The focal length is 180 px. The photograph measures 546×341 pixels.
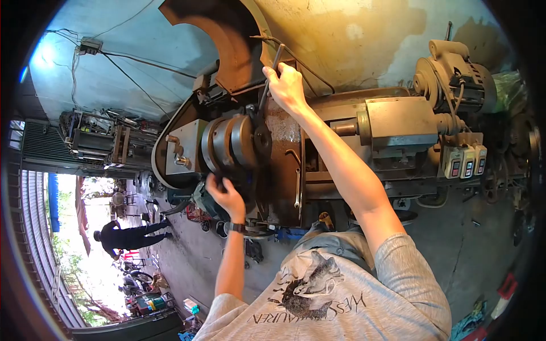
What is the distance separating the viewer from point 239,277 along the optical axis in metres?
0.38

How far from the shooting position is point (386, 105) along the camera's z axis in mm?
277

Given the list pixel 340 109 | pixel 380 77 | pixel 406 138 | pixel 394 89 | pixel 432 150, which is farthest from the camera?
pixel 380 77

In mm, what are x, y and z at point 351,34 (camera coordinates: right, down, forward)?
(365, -656, 580)

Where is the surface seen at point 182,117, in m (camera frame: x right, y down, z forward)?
(-0.437, -0.257, 0.716)

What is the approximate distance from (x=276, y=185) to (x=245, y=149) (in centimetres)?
24.5

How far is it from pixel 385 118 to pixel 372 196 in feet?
0.51

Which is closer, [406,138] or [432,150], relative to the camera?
[406,138]

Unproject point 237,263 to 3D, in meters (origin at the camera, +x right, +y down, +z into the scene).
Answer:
(-0.095, 0.231, 0.392)

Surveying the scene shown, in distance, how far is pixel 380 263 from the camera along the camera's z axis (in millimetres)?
191

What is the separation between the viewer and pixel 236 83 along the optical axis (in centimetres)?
53.5

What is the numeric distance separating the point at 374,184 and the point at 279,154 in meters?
0.41

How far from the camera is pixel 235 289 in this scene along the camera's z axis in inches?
13.87

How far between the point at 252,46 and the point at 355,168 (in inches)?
20.98

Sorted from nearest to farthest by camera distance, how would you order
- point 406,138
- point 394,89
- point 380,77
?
point 406,138, point 394,89, point 380,77

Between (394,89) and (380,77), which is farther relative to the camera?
(380,77)

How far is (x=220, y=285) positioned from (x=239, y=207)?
0.22 metres

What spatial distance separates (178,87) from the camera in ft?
3.46

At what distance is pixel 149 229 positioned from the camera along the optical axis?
2049mm

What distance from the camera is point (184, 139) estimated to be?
1.691ft

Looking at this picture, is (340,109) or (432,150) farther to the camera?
(340,109)

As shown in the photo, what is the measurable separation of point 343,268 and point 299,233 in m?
1.09

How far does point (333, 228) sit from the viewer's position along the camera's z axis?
125.3cm
